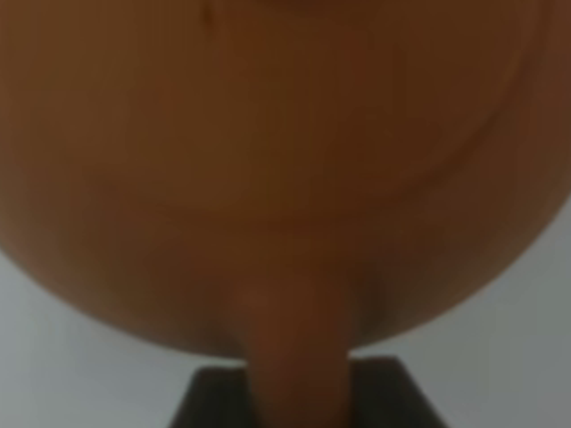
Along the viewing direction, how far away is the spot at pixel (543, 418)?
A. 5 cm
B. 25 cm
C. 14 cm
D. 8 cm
B
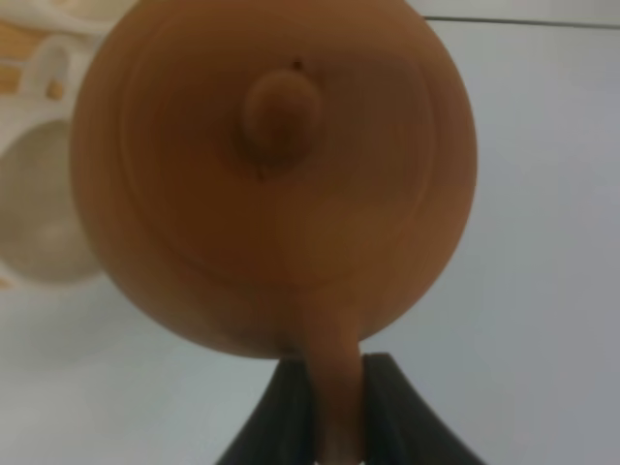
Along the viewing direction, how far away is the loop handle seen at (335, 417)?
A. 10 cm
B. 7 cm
A
